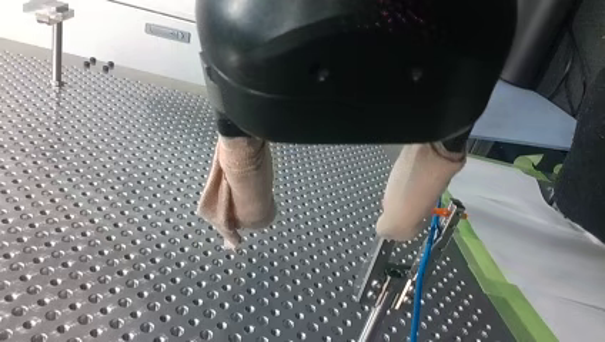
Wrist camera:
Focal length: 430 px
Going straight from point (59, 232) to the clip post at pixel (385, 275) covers 0.28 m.
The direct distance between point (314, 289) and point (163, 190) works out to 0.19 m.
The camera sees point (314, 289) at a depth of 0.38 m.
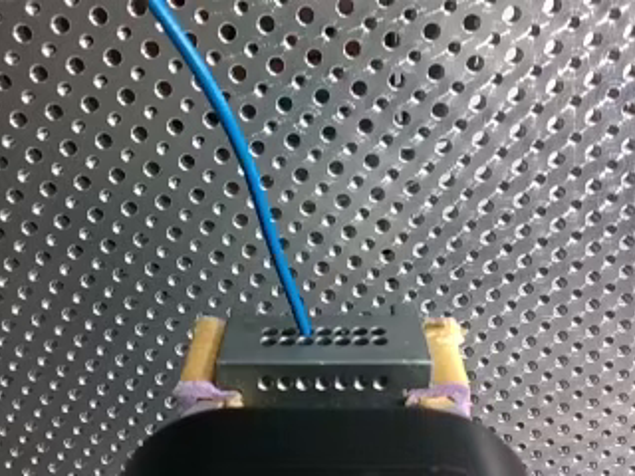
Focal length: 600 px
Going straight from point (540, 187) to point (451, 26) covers 0.10 m.
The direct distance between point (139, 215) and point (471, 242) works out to 0.19 m.
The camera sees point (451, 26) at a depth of 0.30 m.
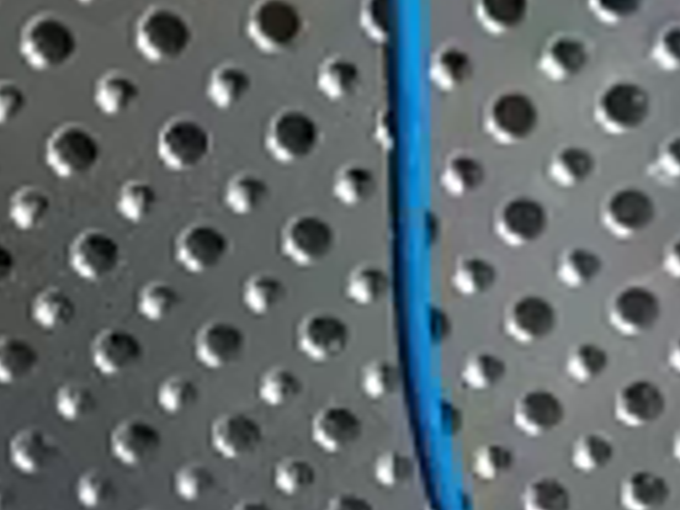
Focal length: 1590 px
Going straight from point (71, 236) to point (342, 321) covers 0.05 m.
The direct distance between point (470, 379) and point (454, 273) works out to 0.02 m.
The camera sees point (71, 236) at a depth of 0.30 m.
